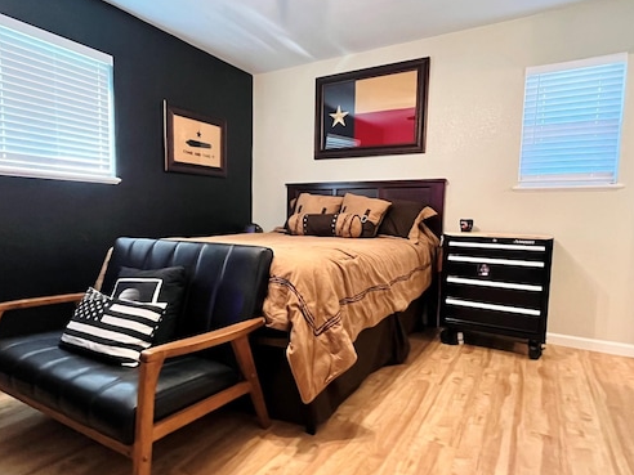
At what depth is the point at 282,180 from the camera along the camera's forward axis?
4.26 m

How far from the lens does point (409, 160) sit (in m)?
3.61

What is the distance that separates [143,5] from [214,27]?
0.57 m

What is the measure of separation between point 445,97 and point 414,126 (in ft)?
1.12

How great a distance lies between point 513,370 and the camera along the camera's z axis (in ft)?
8.24

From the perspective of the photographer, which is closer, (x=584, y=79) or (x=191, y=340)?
(x=191, y=340)

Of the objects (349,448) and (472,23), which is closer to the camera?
(349,448)

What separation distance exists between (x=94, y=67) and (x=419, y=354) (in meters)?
3.22

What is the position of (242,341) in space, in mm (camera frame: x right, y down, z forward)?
(-308, 431, 1539)

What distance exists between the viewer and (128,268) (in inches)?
76.4

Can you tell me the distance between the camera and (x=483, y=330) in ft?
9.25

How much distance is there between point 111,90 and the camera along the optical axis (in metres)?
2.93

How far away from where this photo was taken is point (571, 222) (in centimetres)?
300

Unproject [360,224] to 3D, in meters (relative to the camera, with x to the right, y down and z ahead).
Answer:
(0.35, -0.10, 3.19)

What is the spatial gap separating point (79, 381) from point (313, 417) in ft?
3.15

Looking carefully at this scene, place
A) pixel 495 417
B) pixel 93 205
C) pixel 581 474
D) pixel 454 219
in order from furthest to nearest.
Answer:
1. pixel 454 219
2. pixel 93 205
3. pixel 495 417
4. pixel 581 474

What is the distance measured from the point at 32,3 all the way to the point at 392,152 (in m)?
2.92

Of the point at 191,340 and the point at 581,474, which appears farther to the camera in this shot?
the point at 581,474

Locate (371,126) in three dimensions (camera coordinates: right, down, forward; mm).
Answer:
(522, -1071, 3768)

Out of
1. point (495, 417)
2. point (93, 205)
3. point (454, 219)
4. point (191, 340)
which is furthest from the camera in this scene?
point (454, 219)

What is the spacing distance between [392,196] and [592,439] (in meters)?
2.38

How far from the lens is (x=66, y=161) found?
8.68 feet

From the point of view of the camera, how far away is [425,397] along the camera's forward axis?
2.09 m
